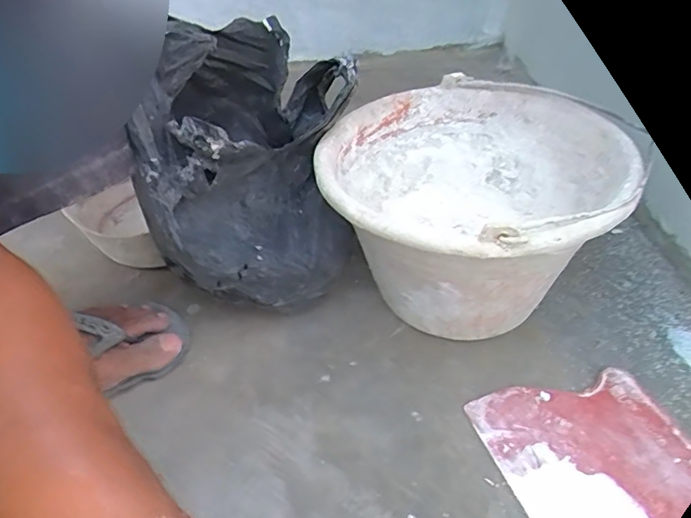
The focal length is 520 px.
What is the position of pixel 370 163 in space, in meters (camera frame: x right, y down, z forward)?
(0.024, -0.094, 0.512)

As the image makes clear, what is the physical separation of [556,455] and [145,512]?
0.305 m

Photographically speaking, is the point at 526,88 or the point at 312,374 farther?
the point at 526,88

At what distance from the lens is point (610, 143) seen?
0.463 m

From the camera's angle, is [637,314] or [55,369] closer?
[55,369]

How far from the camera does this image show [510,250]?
0.339 meters

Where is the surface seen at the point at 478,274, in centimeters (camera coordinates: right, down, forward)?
(9.7, 1.1, 38.1)

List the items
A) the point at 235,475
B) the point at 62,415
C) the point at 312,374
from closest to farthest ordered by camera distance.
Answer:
the point at 62,415 < the point at 235,475 < the point at 312,374

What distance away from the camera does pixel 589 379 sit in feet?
1.461

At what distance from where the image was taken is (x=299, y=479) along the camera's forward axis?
0.392 m

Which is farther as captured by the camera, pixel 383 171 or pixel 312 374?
pixel 383 171

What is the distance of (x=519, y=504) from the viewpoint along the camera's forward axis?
0.372 m

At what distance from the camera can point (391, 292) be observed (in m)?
0.464

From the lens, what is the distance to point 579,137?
480 mm

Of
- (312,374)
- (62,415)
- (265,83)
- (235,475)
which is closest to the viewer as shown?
(62,415)

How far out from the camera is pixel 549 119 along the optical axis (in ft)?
1.687

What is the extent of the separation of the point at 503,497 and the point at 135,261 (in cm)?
41.2

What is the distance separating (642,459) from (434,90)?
1.219ft

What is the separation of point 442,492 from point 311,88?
355mm

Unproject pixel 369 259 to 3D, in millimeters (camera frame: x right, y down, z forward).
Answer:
(21, 0, 454)

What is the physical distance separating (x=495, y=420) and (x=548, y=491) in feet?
0.207

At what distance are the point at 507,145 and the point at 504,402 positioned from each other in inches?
10.24

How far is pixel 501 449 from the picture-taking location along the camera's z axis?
0.400m
